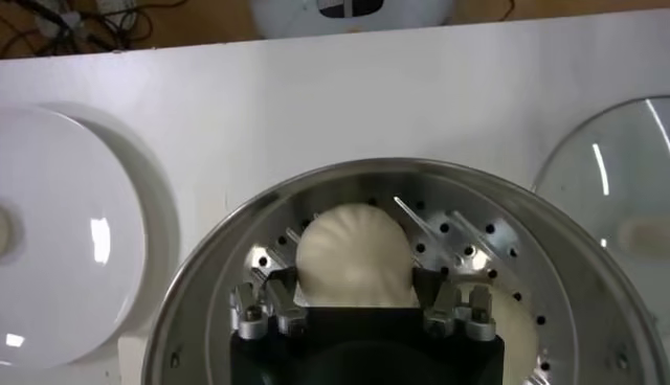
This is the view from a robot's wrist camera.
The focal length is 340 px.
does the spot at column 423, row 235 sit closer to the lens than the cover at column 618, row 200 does Yes
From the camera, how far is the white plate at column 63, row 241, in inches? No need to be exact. Close to 17 in.
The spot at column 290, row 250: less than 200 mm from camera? No
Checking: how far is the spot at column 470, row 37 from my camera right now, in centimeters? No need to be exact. Estimated at 38 cm.
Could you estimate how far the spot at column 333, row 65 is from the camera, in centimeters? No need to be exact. Looks like 40 cm.
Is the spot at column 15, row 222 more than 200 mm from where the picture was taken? Yes
